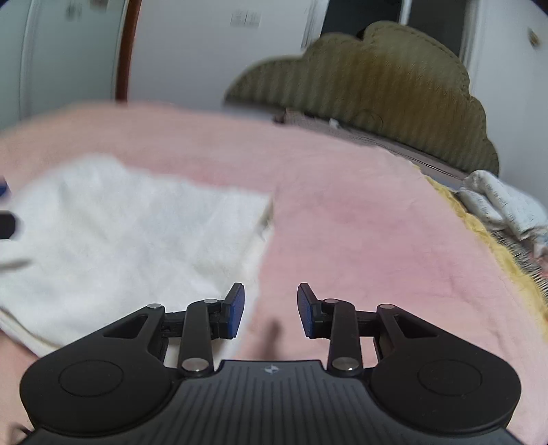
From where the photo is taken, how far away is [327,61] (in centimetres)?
123.6

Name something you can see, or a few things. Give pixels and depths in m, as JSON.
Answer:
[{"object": "yellow cover", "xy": [493, 239], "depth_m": 0.481}]

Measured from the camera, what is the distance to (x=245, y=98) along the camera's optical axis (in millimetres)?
1392

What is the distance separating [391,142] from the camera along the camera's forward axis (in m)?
1.420

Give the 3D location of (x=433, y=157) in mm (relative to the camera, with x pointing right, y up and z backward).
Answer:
(1100, 500, -1467)

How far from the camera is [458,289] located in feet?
0.911

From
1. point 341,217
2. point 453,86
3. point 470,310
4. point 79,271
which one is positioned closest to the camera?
point 79,271

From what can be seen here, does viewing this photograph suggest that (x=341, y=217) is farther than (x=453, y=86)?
No

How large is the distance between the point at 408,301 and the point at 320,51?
1.483 metres

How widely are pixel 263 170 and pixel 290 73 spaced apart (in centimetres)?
118.0

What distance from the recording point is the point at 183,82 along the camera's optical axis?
1.383 metres

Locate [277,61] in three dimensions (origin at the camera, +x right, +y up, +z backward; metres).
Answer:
(0.024, 0.992, -1.265)

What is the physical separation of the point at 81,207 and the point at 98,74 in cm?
155.2

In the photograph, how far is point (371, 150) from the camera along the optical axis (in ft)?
2.509

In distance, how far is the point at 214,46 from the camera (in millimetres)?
1251

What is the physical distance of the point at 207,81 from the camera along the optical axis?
1378 mm

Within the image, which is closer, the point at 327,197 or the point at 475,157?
the point at 327,197

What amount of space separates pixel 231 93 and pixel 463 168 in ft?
5.690
